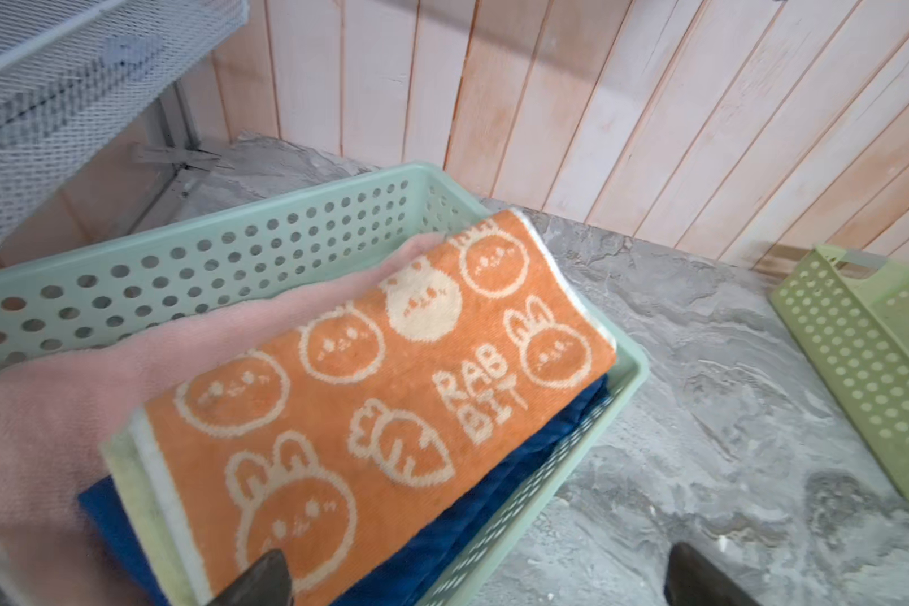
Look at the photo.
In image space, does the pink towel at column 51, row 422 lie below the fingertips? No.
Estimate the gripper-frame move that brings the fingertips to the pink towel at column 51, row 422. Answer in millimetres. The hand-frame displacement from the fingertips to the pink towel at column 51, row 422 is 212 mm left, 28 mm down and 96 mm forward.
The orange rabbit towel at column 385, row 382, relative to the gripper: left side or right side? Left, I think.
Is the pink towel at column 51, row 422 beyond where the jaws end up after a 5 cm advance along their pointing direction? Yes
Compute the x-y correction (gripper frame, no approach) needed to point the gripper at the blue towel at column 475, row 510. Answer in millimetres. The in-plane displacement from the gripper axis to the blue towel at column 475, row 510 amounts to 1 mm right and 112 mm down.
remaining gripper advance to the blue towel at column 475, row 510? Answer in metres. The blue towel at column 475, row 510: 0.117 m.
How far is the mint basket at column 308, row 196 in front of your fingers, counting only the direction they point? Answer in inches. Approx. 9.1 in.
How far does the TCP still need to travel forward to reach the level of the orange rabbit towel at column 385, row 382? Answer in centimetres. That'd be 13.2 cm.
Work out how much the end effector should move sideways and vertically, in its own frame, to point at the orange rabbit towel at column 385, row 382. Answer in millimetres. The gripper should go 52 mm left and 30 mm down.
